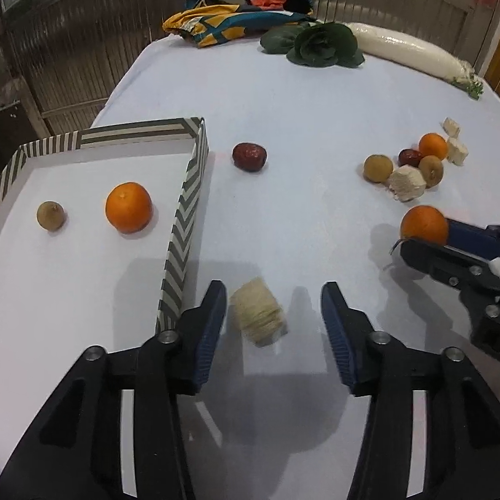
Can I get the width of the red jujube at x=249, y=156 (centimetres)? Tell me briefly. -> The red jujube at x=249, y=156 has a width of 2.7 centimetres.
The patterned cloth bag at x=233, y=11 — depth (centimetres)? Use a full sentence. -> The camera sees the patterned cloth bag at x=233, y=11 at a depth of 35.5 centimetres.
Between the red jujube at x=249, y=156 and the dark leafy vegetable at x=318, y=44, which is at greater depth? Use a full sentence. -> Out of the red jujube at x=249, y=156 and the dark leafy vegetable at x=318, y=44, the one further from the camera is the dark leafy vegetable.
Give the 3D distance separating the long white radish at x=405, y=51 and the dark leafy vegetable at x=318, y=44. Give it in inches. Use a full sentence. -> The long white radish at x=405, y=51 and the dark leafy vegetable at x=318, y=44 sit about 7.6 inches from each other.
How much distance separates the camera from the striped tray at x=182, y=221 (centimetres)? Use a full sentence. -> In camera coordinates, the striped tray at x=182, y=221 has a depth of 13.9 centimetres.
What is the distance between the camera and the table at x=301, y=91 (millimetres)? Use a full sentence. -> The table at x=301, y=91 has a depth from the camera of 284 millimetres.
